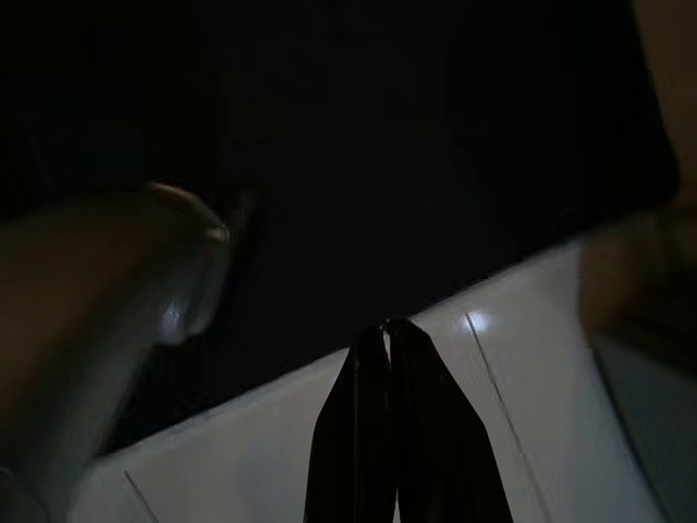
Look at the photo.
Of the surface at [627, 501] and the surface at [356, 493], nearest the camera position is the surface at [356, 493].
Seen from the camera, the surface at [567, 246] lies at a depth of 675 millimetres.
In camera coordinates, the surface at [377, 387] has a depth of 79 millimetres.
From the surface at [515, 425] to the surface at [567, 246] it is 295 millimetres.
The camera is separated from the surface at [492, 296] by 656 millimetres.
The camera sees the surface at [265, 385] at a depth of 643 millimetres.
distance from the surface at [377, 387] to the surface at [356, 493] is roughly 19 millimetres
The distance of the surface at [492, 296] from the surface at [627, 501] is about 483 millimetres.
